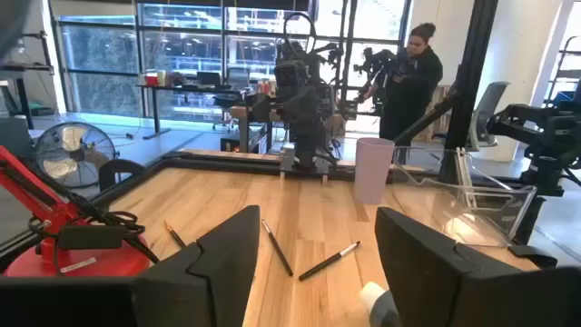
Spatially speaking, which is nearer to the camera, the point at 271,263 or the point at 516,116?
the point at 271,263

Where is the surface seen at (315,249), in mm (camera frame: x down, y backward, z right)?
(128, -453, 36)

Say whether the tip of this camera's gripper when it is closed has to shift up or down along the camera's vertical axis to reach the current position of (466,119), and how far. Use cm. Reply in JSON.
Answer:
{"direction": "up", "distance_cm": 13.0}

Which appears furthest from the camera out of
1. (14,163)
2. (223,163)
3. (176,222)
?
(223,163)

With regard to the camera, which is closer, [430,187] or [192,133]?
[430,187]

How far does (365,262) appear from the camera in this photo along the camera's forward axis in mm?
429

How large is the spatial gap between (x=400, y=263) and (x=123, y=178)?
2.357 feet

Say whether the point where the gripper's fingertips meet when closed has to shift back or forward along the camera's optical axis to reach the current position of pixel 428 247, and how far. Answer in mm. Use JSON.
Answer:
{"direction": "back", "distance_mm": 37}

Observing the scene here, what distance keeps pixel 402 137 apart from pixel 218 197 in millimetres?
460

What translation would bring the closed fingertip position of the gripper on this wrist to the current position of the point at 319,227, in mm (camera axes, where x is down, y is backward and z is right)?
(89, -411, 37)

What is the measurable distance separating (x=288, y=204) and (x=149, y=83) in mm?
4330

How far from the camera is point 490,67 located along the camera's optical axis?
3.654 m

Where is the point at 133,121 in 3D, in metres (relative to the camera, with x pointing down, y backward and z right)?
(-0.711, -4.617, -2.503)

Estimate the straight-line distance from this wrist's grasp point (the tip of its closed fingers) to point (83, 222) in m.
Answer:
0.350

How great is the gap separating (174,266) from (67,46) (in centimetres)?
587.6

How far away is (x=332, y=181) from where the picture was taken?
29.45 inches

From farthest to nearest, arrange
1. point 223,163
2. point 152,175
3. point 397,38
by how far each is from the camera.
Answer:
point 397,38 > point 223,163 > point 152,175

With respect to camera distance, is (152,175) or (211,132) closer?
(152,175)

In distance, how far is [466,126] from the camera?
0.696m

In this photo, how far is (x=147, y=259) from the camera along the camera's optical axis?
370 millimetres

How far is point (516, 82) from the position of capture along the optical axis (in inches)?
143.40

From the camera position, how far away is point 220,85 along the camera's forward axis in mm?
4238

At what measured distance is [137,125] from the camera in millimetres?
4639

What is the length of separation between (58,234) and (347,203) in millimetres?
484

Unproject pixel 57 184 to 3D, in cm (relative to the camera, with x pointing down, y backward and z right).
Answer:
(2.2, -34.6, -27.9)

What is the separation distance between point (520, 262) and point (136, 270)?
1.800 ft

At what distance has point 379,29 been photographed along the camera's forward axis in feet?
14.096
